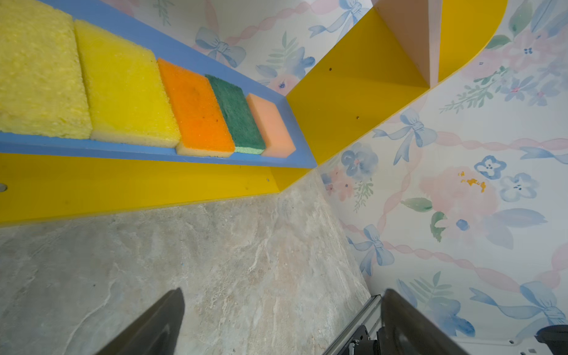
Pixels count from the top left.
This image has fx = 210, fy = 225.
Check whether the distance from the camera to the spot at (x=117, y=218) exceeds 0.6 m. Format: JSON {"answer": false}
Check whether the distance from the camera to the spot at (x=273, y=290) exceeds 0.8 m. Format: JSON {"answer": false}
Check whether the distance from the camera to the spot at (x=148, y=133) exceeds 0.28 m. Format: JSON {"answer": false}
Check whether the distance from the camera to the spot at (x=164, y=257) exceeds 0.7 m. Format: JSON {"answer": false}
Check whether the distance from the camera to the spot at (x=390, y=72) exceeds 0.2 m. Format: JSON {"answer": true}
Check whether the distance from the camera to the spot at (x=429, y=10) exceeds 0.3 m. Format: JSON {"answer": false}
